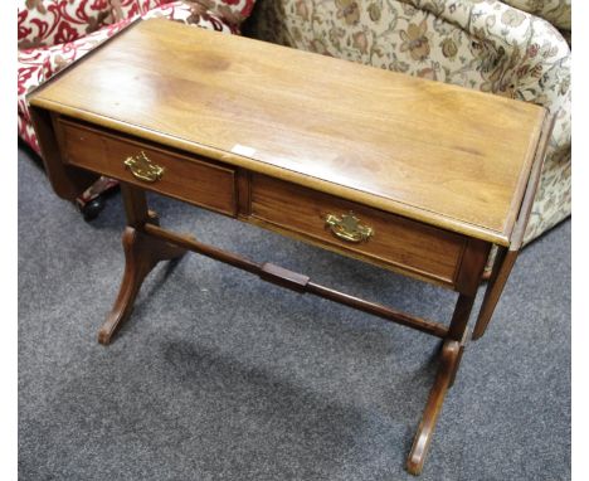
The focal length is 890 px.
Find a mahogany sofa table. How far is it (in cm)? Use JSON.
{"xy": [301, 166], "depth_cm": 141.3}
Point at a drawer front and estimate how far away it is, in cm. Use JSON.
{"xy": [346, 238], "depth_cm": 143.4}
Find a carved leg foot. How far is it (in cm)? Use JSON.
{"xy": [434, 406], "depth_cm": 172.1}
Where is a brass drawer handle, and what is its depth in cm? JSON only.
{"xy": [349, 228], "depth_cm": 142.5}
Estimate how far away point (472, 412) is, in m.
1.780
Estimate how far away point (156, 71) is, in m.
1.613
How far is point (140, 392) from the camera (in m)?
1.803
